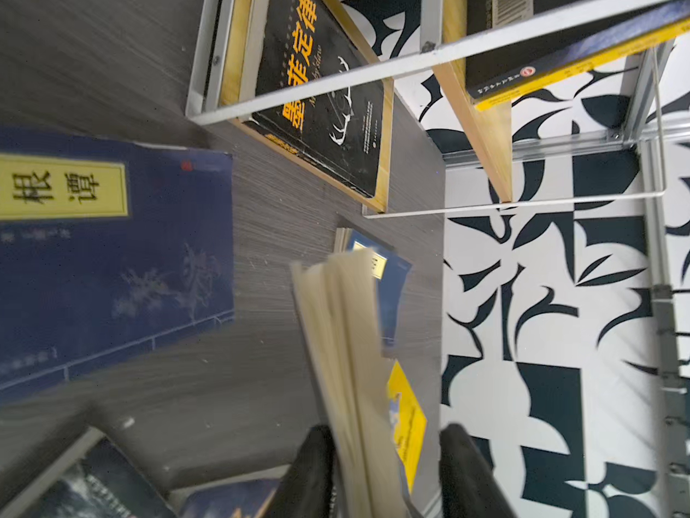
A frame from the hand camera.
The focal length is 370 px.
Input: Which of the gripper's sides, right or left, faces away from the black book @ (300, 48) from the wrist camera's view?
Output: Right.
Input: From the camera's view, does the black book add to the count of things on the gripper's left side?
Output: Yes.
